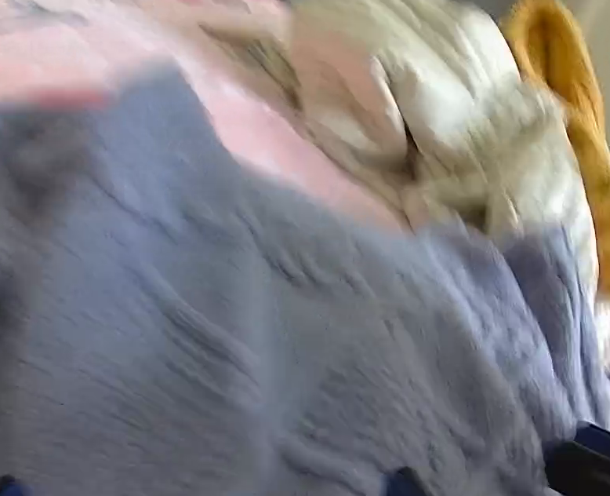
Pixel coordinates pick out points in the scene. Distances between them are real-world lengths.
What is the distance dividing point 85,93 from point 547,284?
371 millimetres

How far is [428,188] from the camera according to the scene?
1.444 ft

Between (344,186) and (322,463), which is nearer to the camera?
(322,463)

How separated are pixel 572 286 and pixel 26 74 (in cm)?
45.2

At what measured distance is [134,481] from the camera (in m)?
0.12

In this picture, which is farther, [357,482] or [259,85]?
[259,85]

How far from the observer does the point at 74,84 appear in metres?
0.35

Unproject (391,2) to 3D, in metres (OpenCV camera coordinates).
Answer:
(0.106, -0.273, 0.478)

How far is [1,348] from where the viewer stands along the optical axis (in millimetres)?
127

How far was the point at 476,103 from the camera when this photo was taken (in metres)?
0.44

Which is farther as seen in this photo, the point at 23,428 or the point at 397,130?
the point at 397,130

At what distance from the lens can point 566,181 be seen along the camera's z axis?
38.0 centimetres

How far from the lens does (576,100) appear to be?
48.5 cm

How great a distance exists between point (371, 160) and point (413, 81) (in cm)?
9.4

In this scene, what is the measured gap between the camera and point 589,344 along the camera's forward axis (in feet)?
0.99

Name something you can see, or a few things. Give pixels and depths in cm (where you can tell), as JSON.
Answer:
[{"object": "pink blanket", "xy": [28, 60], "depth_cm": 36.3}, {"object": "large lavender-blue sweater", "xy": [154, 328]}]

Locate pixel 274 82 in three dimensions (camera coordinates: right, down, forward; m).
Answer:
(-0.031, -0.210, 0.585)

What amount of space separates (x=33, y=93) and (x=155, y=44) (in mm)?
245
